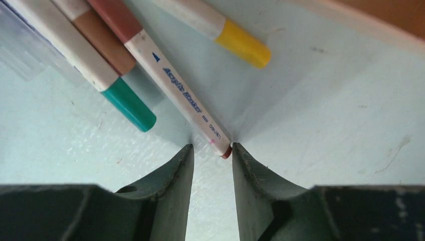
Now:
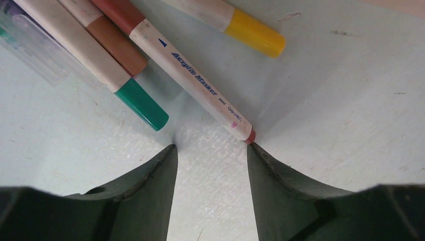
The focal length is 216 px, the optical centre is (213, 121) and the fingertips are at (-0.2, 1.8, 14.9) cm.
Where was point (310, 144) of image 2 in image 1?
[286, 149]
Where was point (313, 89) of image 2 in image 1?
[291, 98]
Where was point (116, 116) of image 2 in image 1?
[94, 117]
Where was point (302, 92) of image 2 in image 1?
[281, 101]
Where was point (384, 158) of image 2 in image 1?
[346, 163]
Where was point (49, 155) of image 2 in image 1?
[11, 156]
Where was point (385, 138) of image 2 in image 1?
[348, 146]
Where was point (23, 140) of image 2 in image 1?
out of view
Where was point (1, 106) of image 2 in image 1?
out of view
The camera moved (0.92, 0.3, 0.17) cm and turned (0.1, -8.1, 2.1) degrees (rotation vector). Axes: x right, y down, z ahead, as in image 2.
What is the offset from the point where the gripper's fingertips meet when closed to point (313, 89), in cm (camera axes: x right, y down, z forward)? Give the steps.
In image 1: (291, 98)
Lens distortion: small
Corrected for the turn = (291, 98) rotated by (-0.1, 8.1, -2.1) degrees = (327, 93)
Shift in x = 327 − 313 = 14 px
Pixels from centre = 327 − 213 = 114 px
Depth = (focal length × move right − pixels from centre × move ahead) ÷ shift = (216 × 0.92 − 114 × 0.17) ÷ 14 = (198.72 − 19.38) ÷ 14 = 179.34 ÷ 14 = 12.8 cm
Right of the camera = (x − centre x) × depth ÷ focal length = (313 − 213) × 12.8 ÷ 216 = 5.9 cm
Down from the camera = (y − centre y) × depth ÷ focal length = (89 − 121) × 12.8 ÷ 216 = -1.9 cm
From the fingertips = (right, down, depth) − fingertips = (5.9, -1.9, 12.8) − (-0.2, 1.8, 14.9) = (6.1, -3.7, -2.1) cm
Between the fingers? no
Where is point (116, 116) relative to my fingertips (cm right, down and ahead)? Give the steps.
In image 1: (94, 117)
Lens distortion: small
Corrected for the turn = (94, 117) rotated by (-0.1, 8.1, -2.1) degrees = (131, 121)
Shift in x = 131 − 116 = 15 px
Pixels from centre = 131 − 213 = -82 px
Depth = (focal length × move right − pixels from centre × move ahead) ÷ shift = (216 × 0.92 − (-82) × 0.17) ÷ 15 = (198.72 − (-13.94)) ÷ 15 = 212.66 ÷ 15 = 14.2 cm
Right of the camera = (x − centre x) × depth ÷ focal length = (116 − 213) × 14.2 ÷ 216 = -6.4 cm
Down from the camera = (y − centre y) × depth ÷ focal length = (116 − 121) × 14.2 ÷ 216 = -0.3 cm
From the fingertips = (right, down, depth) − fingertips = (-6.4, -0.3, 14.2) − (-0.2, 1.8, 14.9) = (-6.2, -2.1, -0.7) cm
Between the fingers? no
